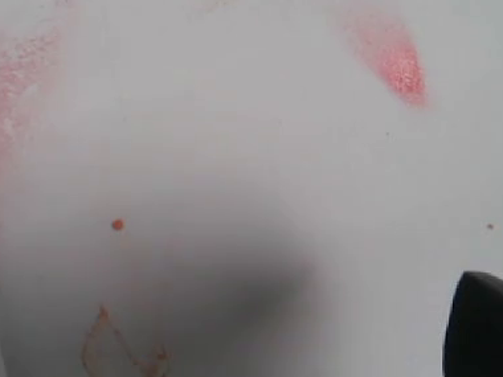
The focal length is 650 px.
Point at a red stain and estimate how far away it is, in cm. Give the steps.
Pixel: (380, 40)
Opposite edges: (356, 16), (424, 85)
Size in pixels = sqrt((424 - 356)^2 + (85 - 16)^2) = 97 px
True size: about 2.4 cm
Depth = focal length * true size / size in pixels = 650 * 2.4 / 97 = 16.1 cm
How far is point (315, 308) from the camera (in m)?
0.152
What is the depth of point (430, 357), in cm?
15.3
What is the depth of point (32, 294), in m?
0.144
